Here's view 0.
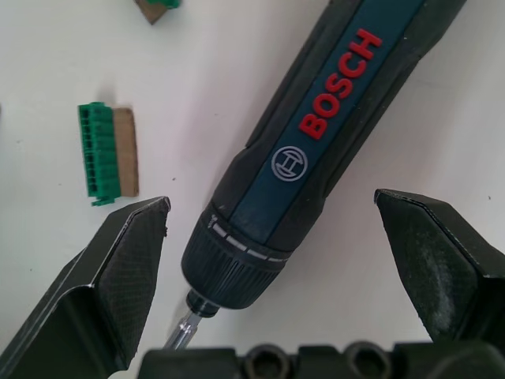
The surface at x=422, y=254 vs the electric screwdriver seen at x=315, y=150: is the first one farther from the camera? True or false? False
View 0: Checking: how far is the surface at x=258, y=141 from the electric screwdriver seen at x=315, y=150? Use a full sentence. The Euclidean distance from the surface at x=258, y=141 to the electric screwdriver seen at x=315, y=150 measures 20 millimetres.
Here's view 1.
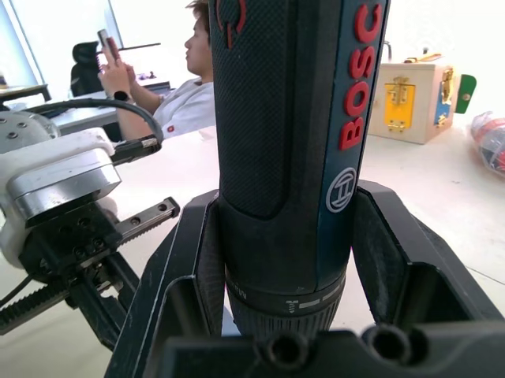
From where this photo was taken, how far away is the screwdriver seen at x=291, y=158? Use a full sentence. As far as I can tell, the screwdriver seen at x=291, y=158 is 66 millimetres from the camera.
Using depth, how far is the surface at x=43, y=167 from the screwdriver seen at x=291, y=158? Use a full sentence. The actual distance between the surface at x=43, y=167 and the screwdriver seen at x=291, y=158 is close to 118 millimetres.
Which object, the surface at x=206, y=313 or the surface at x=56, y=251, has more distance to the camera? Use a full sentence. From the camera's viewpoint, the farther of the surface at x=206, y=313 and the surface at x=56, y=251 is the surface at x=56, y=251.
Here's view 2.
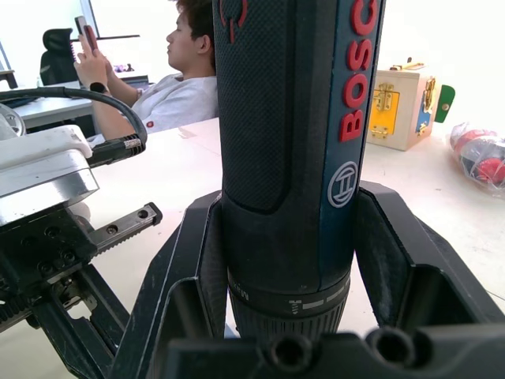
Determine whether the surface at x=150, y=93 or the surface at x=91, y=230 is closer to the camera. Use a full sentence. The surface at x=150, y=93 and the surface at x=91, y=230 differ in depth, and the closer of them is the surface at x=91, y=230.
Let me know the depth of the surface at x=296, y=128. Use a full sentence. Along the camera's viewing axis, the surface at x=296, y=128 is 65 millimetres out.
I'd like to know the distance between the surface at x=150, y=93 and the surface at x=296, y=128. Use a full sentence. Measured point to point, the surface at x=150, y=93 and the surface at x=296, y=128 are 1069 millimetres apart.
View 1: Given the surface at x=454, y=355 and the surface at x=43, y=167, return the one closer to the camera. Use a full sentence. For the surface at x=454, y=355 versus the surface at x=43, y=167, closer to the camera is the surface at x=454, y=355.
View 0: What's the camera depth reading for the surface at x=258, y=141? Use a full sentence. The picture puts the surface at x=258, y=141 at a depth of 105 millimetres.
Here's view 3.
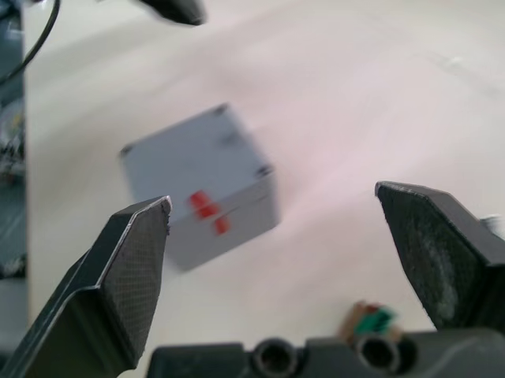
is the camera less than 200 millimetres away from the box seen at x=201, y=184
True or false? True
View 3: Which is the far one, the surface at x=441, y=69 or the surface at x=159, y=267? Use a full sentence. Checking the surface at x=441, y=69 against the surface at x=159, y=267, the farther from the camera turns out to be the surface at x=441, y=69.
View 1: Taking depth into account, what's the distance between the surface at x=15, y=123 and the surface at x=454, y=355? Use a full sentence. A straight line from the surface at x=15, y=123 to the surface at x=454, y=355 would be 222 millimetres long.
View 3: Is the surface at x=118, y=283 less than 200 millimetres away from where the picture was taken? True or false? True
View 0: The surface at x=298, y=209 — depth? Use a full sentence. The depth at the surface at x=298, y=209 is 111 millimetres.
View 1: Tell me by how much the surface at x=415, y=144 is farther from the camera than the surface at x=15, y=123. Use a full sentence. The distance from the camera to the surface at x=415, y=144 exceeds that to the surface at x=15, y=123 by 345 millimetres.
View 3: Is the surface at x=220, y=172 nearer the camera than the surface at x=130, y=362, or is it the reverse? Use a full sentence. Depth-wise, of the surface at x=220, y=172 and the surface at x=130, y=362, the nearer is the surface at x=130, y=362.
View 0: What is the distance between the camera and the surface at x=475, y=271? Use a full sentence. The surface at x=475, y=271 sits 60 millimetres from the camera.
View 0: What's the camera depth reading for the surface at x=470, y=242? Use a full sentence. The distance from the camera to the surface at x=470, y=242 is 66 millimetres.
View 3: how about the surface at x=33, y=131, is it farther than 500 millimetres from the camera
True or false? False
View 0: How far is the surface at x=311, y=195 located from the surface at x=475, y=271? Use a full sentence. Going straight from the surface at x=311, y=195 to the surface at x=475, y=271 covers 57 millimetres.
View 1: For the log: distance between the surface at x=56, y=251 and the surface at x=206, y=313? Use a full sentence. The surface at x=56, y=251 and the surface at x=206, y=313 are 126 millimetres apart.
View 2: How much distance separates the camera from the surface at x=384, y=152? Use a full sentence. Along the camera's viewing axis, the surface at x=384, y=152 is 524 millimetres out.
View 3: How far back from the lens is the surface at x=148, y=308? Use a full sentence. From the lens, the surface at x=148, y=308 is about 78 millimetres away.
